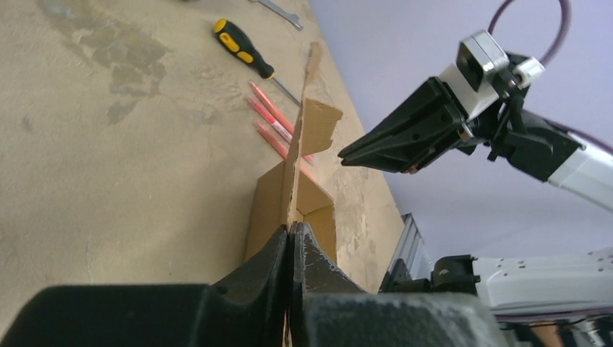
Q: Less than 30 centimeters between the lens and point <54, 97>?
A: yes
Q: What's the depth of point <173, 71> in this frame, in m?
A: 0.320 meters
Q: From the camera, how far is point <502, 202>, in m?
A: 0.714 meters
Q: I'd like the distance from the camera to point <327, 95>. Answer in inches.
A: 25.0 inches
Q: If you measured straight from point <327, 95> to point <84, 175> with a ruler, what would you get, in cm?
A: 48.7 centimeters
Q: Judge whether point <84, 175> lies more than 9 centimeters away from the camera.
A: yes
